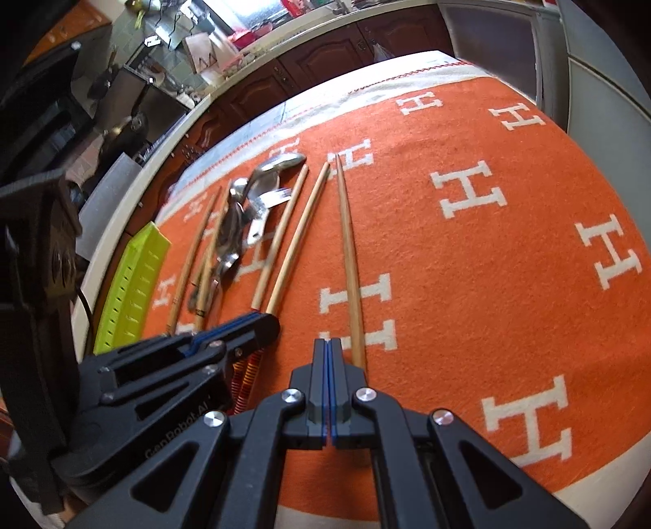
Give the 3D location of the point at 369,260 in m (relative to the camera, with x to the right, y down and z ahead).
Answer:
(0.026, -0.012, 0.152)

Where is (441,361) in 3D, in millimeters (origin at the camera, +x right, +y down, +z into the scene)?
(56, 39, 107)

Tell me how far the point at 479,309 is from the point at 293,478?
13.8cm

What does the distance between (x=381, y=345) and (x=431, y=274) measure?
1.87 inches

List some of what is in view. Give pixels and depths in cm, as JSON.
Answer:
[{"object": "plain brown chopstick", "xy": [349, 260], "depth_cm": 15.4}]

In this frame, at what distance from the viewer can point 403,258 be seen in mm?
141

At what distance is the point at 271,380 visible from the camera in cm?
14.7

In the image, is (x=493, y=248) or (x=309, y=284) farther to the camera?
(x=309, y=284)

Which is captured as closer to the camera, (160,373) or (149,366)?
(160,373)

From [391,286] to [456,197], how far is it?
7.5cm

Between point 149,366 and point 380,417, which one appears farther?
point 149,366

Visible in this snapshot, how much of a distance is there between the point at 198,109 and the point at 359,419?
1.108 meters

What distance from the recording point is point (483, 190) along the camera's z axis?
13.2cm

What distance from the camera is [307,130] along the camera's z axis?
0.907 ft

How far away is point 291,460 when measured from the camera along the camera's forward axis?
11.5cm

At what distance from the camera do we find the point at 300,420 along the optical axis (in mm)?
72

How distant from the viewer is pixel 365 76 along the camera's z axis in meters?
0.309

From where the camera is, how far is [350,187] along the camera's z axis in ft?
0.620
